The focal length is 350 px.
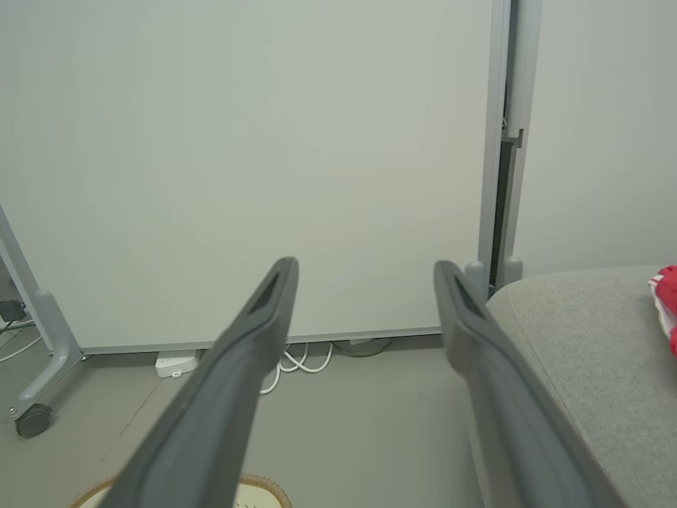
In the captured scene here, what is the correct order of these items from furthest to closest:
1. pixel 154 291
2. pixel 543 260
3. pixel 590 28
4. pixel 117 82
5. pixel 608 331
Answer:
pixel 154 291
pixel 543 260
pixel 117 82
pixel 590 28
pixel 608 331

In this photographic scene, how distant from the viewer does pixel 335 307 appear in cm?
76.6

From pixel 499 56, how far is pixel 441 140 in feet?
0.520

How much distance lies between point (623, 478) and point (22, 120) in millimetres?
952

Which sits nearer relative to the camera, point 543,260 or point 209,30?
point 209,30

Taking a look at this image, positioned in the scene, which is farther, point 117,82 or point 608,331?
point 117,82

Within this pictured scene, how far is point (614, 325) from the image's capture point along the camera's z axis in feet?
1.002

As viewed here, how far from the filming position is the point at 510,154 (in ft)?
2.007

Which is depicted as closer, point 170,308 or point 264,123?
point 264,123

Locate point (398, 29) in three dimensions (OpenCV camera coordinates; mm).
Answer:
(95, -357, 533)

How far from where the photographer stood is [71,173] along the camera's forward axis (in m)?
0.677

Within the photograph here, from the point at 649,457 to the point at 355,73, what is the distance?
593mm

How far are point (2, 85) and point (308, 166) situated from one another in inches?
21.65

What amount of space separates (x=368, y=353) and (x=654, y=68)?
0.789 m

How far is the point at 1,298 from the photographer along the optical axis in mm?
1375

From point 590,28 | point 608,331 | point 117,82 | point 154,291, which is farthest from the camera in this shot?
point 154,291

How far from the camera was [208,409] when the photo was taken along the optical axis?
6.3 centimetres

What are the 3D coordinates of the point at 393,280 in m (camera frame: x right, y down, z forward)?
(0.117, 0.056, 0.727)

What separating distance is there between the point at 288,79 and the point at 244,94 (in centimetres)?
8.0

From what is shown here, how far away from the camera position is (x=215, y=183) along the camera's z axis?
66.4 centimetres

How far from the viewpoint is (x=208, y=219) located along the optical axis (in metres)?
0.696

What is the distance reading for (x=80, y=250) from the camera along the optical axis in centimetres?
74.8

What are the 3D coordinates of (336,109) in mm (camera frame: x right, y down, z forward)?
(-4, -247, 592)
